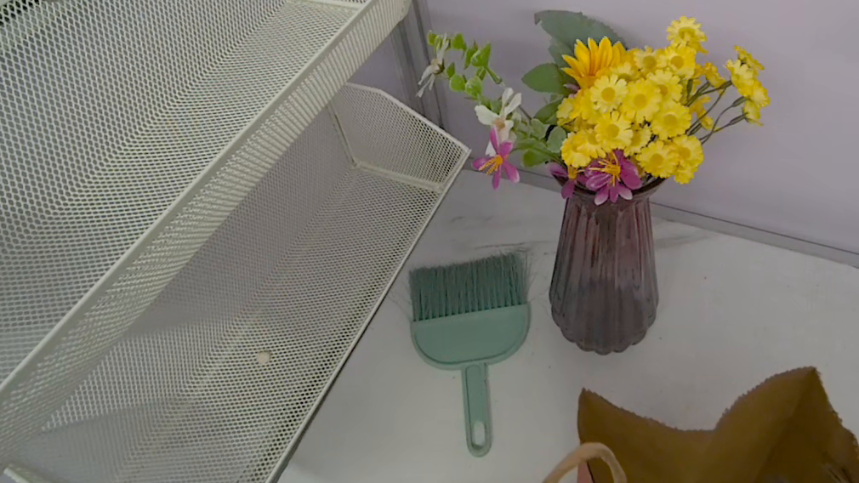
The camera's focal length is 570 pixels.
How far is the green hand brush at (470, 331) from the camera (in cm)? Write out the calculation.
True span ≈ 18.8 cm
Opposite edges: (465, 262), (480, 456)
Span in pixels = sqrt((480 - 465)^2 + (456 - 262)^2) = 195 px
Depth = focal length * true span / span in pixels = 570 * 18.8 / 195 = 55.0 cm
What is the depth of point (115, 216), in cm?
33.3
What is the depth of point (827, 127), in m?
0.520
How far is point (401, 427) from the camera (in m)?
0.527
